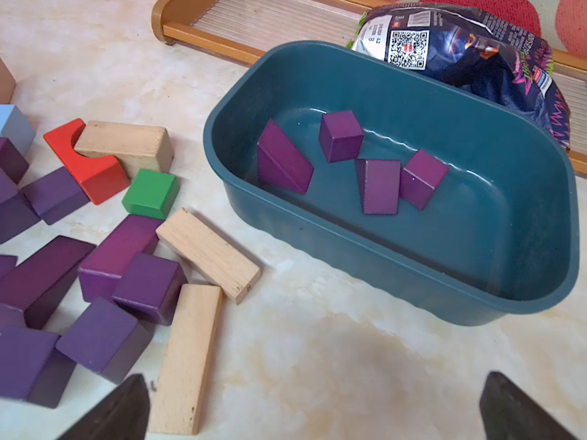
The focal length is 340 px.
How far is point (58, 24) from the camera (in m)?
0.383
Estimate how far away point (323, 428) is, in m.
0.196
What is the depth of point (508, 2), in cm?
45.2
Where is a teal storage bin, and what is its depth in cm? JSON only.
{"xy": [402, 270], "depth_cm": 18.8}
